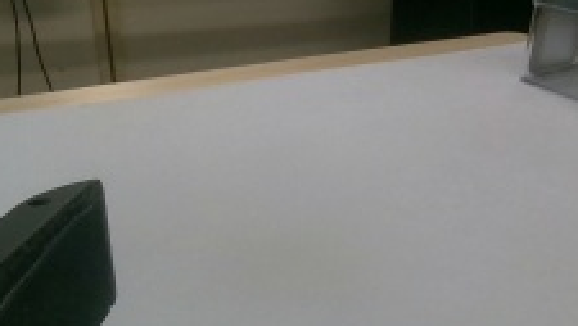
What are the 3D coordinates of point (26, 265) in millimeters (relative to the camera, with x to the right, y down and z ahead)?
(-33, 13, 73)

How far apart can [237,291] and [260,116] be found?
196 mm

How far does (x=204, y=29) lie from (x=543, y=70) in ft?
4.209

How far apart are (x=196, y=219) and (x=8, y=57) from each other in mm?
1298

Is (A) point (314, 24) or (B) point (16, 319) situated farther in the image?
(A) point (314, 24)

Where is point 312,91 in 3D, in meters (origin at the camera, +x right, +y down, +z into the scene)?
(0.020, -0.061, 0.472)

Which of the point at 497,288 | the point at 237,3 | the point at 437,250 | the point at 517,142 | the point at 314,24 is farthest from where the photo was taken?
the point at 314,24

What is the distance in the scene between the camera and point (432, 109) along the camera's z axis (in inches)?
17.41

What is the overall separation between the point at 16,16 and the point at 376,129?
1238 millimetres

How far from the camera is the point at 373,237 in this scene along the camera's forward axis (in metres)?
0.282

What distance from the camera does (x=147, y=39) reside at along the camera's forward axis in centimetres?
157.4

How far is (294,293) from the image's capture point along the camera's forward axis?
24.2cm

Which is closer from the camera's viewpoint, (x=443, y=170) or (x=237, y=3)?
(x=443, y=170)

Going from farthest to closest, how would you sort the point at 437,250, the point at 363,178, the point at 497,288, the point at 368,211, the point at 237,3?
the point at 237,3
the point at 363,178
the point at 368,211
the point at 437,250
the point at 497,288

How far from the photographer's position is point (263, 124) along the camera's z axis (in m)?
0.404

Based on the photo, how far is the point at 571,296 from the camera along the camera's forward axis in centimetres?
24.3

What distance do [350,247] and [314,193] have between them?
0.176ft

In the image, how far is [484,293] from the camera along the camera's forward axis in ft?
0.802

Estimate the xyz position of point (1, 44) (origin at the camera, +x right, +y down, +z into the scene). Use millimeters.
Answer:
(-691, -284, 1367)

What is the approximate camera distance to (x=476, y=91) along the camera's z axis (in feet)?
1.594

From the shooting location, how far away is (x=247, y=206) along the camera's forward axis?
30.6cm

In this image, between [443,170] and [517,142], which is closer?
[443,170]

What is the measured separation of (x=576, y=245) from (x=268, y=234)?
158mm
